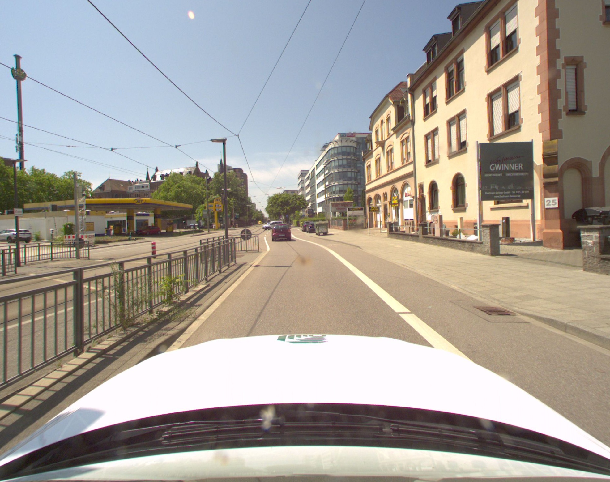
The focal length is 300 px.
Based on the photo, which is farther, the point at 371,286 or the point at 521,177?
the point at 521,177

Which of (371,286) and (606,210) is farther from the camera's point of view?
(606,210)

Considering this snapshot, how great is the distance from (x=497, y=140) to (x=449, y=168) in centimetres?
436

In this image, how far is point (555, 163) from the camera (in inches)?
438

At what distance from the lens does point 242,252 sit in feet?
50.8

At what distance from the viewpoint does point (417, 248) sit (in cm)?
1408

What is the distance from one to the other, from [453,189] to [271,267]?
13.6 meters

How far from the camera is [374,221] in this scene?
36064 mm

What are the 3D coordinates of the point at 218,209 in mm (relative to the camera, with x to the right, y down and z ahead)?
(-21547, -7729, 73375)

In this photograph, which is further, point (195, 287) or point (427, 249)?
point (427, 249)

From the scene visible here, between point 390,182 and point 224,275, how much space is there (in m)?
24.5

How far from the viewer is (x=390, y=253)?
13.5 m

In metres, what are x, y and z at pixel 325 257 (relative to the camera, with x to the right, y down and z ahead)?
(0.82, 0.66, 12.47)

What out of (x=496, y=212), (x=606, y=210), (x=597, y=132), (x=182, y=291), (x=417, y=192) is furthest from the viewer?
(x=417, y=192)

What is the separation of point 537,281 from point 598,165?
8.73m

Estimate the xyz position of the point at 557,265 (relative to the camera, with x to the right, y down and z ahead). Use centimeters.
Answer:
(654, 60, 801)

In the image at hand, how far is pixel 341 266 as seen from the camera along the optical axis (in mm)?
9899

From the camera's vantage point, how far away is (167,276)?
529cm

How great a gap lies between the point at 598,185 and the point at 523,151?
3027 millimetres

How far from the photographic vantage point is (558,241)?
36.5 feet

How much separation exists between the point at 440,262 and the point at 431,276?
2079 millimetres

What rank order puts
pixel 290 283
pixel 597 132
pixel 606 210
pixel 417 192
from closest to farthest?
pixel 290 283 → pixel 606 210 → pixel 597 132 → pixel 417 192

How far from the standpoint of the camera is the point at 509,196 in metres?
11.7
